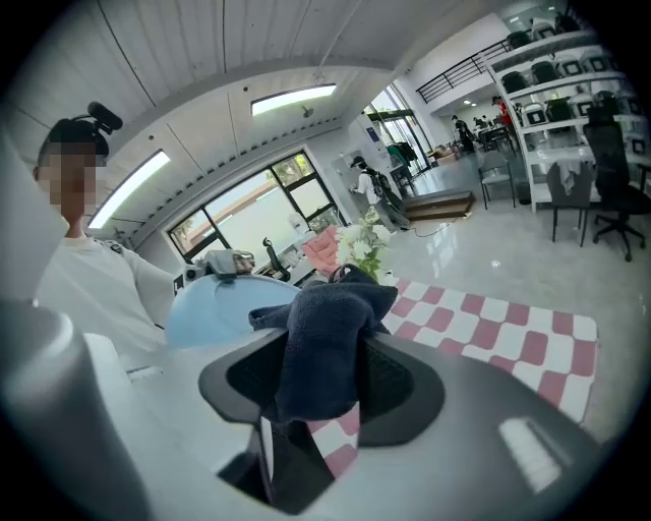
camera range to the point at column 240, row 152 = 2416 mm
camera-to-point at column 383, row 303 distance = 103 mm
depth to the point at column 268, row 255 = 3198 mm
further back: the point at column 287, row 247 or the point at column 446, row 300 = the point at column 287, row 247
depth order the point at column 382, row 377 vs the point at column 442, row 345 - farther = the point at column 442, row 345
Distance (the point at column 268, row 255, the point at column 442, row 345) = 3257 mm
